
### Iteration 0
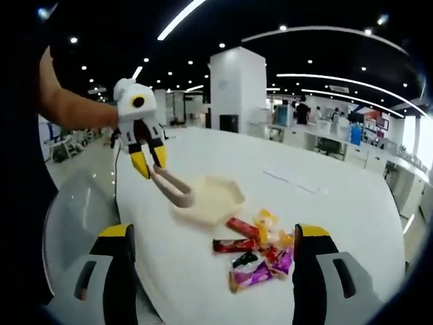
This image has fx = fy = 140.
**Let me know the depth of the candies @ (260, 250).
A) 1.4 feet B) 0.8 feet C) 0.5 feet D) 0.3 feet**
B


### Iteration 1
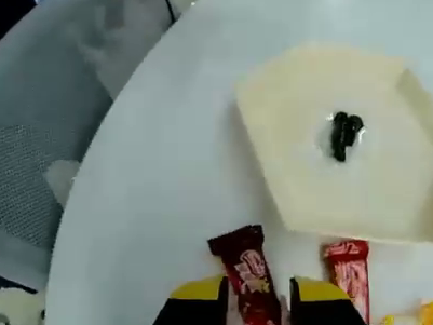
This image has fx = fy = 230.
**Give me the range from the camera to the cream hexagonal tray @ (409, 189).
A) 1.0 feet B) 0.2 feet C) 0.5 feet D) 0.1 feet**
C

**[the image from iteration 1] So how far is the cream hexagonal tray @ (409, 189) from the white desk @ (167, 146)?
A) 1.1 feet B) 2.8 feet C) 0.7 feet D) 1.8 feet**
C

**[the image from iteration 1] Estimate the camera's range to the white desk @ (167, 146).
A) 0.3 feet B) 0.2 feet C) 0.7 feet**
C


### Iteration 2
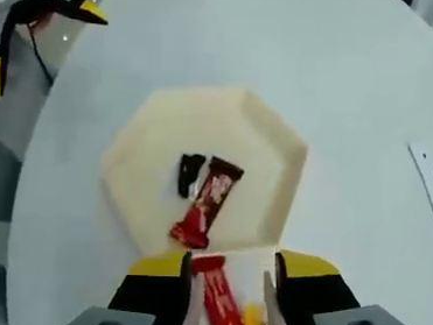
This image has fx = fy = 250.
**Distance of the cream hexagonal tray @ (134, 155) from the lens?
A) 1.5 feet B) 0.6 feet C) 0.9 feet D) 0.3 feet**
C

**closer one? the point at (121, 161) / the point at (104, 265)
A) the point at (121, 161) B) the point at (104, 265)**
B

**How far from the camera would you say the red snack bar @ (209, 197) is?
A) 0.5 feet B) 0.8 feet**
B

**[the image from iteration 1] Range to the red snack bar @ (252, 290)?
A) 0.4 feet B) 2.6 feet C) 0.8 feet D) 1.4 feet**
A

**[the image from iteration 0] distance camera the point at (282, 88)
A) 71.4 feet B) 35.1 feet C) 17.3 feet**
C

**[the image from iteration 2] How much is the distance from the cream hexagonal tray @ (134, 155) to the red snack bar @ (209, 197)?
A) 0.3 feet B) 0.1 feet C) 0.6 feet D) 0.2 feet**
A

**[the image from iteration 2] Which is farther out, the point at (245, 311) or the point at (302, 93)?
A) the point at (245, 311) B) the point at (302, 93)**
B

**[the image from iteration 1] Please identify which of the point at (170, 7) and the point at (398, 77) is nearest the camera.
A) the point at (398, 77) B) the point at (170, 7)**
A

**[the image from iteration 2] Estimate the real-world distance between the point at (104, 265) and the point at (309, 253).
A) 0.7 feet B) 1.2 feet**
A

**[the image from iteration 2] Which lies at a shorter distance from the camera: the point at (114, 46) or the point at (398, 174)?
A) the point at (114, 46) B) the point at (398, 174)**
B

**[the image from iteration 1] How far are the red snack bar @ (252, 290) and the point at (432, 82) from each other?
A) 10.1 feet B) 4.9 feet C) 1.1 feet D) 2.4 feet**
C

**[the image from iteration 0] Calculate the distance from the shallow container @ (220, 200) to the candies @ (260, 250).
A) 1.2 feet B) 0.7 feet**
B

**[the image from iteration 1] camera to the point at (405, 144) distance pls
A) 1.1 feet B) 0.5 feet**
B

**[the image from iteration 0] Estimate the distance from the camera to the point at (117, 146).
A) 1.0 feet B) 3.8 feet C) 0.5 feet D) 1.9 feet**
B

